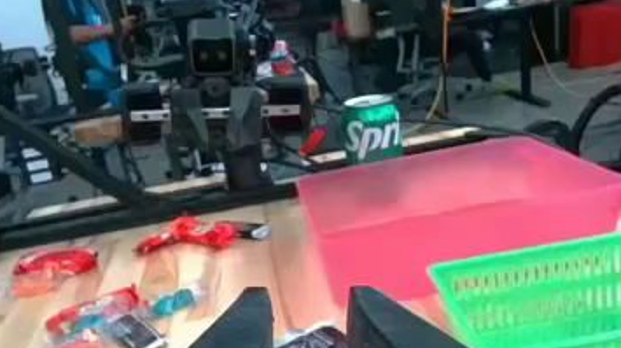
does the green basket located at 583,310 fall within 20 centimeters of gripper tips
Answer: nope
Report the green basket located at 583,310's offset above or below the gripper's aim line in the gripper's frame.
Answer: down: 14.1 centimeters
